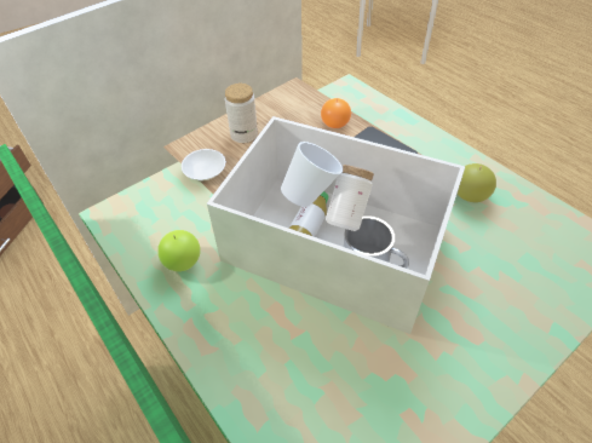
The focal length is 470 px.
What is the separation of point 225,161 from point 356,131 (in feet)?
1.101

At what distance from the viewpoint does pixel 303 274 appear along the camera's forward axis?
832mm

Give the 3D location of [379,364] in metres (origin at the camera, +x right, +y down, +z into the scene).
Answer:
(0.137, 0.237, 0.792)

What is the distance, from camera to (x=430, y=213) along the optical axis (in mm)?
955

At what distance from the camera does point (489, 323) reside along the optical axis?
837 mm

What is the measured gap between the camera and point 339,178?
82.9 cm

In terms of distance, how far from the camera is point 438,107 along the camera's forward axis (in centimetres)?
247.6

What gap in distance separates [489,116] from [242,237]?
199.7cm

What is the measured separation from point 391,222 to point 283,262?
27.6 centimetres

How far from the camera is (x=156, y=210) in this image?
1.019m

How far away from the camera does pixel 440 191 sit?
2.963 feet

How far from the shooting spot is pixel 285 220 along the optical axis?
98.9 centimetres

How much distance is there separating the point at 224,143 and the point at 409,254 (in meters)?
0.528

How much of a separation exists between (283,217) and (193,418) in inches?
33.49

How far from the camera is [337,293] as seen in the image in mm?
830

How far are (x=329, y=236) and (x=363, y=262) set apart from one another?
0.773 ft

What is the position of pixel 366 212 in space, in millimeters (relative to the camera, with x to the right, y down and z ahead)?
(148, -20, 1000)

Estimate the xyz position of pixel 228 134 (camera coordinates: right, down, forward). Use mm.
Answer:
(-172, -220, 1178)
